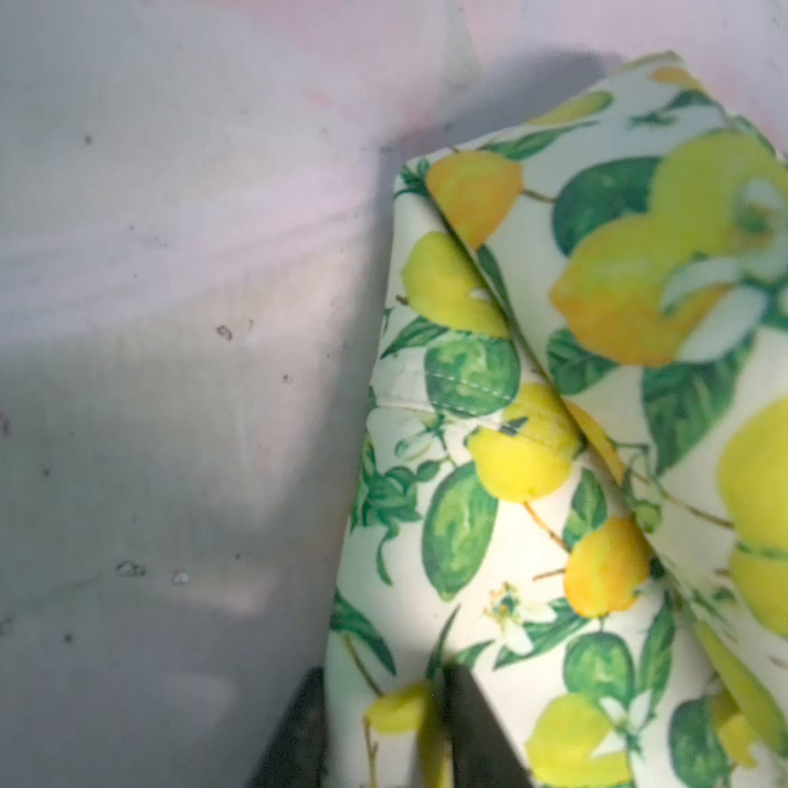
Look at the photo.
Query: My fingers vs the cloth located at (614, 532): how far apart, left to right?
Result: I'd say 1.9 in to the right.
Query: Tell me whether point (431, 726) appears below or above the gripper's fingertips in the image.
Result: Point (431, 726) appears below the gripper's fingertips in the image.
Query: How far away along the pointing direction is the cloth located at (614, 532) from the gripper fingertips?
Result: 0.4 in in the pointing direction.
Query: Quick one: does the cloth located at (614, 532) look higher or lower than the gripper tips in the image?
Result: The cloth located at (614, 532) is higher in the image.
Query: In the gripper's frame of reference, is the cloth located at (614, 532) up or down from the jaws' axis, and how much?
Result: Approximately 1.1 in up.
